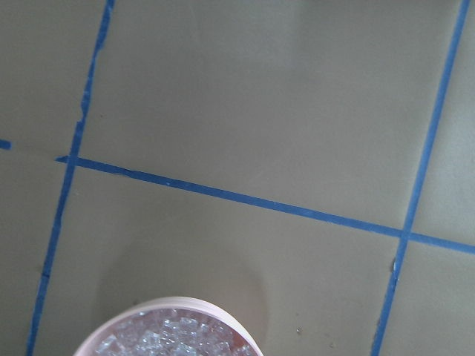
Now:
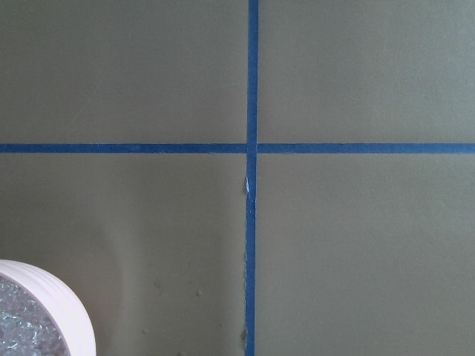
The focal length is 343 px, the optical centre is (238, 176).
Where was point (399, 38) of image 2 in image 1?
out of view
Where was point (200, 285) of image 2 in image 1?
[335, 339]
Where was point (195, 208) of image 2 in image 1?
[346, 274]
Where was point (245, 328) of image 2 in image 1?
out of view
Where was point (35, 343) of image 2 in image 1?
out of view
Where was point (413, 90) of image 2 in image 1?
out of view
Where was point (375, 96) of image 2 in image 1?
out of view
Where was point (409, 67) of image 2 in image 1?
out of view
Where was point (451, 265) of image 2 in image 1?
out of view
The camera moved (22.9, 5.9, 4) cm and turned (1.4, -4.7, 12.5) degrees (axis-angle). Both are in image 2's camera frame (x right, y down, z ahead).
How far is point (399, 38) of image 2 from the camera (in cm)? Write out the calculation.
Match in image 1: out of view, so can't triangulate
Depth by eye ~ 33.7 cm
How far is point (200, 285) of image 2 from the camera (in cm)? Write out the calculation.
Match in image 1: (335, 339)
Lens distortion: small
Without the rotation = (335, 339) rotated by (-1.4, 4.7, -12.5) degrees = (403, 325)
Parallax in x = 403 - 200 = 203 px
Pixels from centre = 403 - 238 = 165 px
Depth = (focal length * move right - pixels from centre * move ahead) / parallax = (343 * 22.9 - 165 * 4) / 203 = (7854.7 - 660) / 203 = 7194.7 / 203 = 35.4 cm
